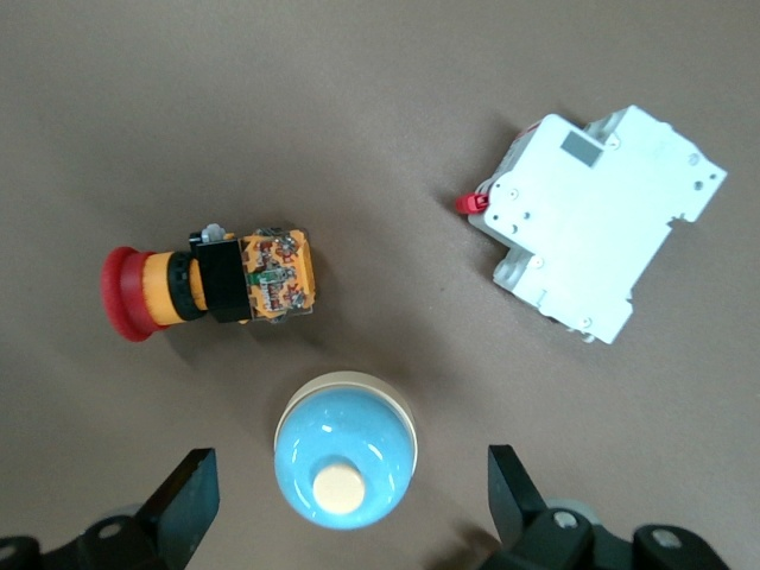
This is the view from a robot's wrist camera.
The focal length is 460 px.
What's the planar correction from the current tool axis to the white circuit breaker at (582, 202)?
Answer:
right by 8.1 cm / up by 8.9 cm
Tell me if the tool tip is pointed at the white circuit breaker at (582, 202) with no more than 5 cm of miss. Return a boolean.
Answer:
false
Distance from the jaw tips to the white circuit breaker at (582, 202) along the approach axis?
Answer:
about 0.7 cm
